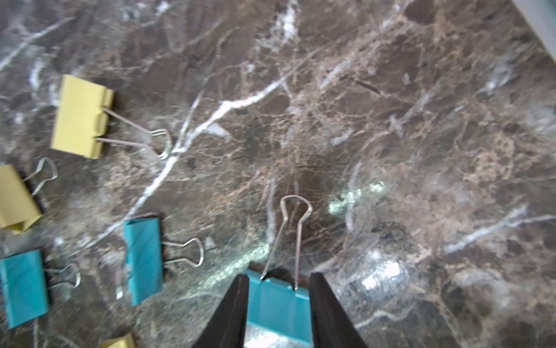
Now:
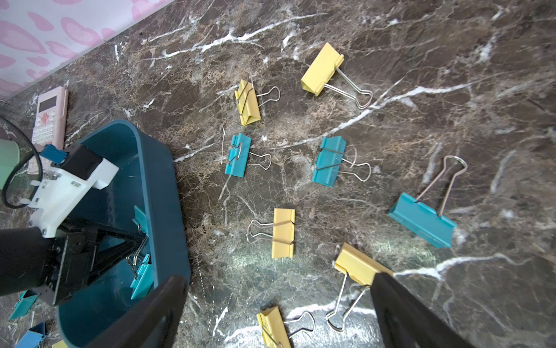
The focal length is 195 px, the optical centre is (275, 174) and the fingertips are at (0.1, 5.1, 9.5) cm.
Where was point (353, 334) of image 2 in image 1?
out of view
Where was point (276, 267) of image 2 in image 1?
out of view
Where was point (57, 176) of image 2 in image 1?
out of view
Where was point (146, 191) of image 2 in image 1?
out of view
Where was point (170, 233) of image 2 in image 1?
out of view
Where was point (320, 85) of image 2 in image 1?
[92, 143]
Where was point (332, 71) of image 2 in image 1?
[98, 115]
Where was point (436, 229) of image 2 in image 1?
[291, 319]
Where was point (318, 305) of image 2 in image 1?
out of view
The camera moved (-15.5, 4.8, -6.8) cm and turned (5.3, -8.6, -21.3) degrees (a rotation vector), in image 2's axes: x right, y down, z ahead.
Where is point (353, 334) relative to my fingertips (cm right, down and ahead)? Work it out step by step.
Same point in image 1: out of view, so can't triangulate
Depth ~ 20.0 cm
Right of the camera ~ 8.0 cm
Down from the camera ~ 15.3 cm
Offset = (right, down, depth) - fingertips = (8.0, 15.3, 20.0) - (0.1, 5.1, 9.5) = (7.9, 10.2, 10.5) cm
Between the fingers? no
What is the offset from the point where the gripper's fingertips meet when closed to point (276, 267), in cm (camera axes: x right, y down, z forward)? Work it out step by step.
Same point in image 1: out of view, so can't triangulate
Depth ~ 23.2 cm
Right of the camera ~ 0.1 cm
Down from the camera ~ 10.3 cm
Offset = (right, down, depth) - fingertips = (0.1, 10.3, 23.2) - (0.1, 5.1, 9.5) = (0.0, 5.2, 13.7) cm
Between the fingers? no
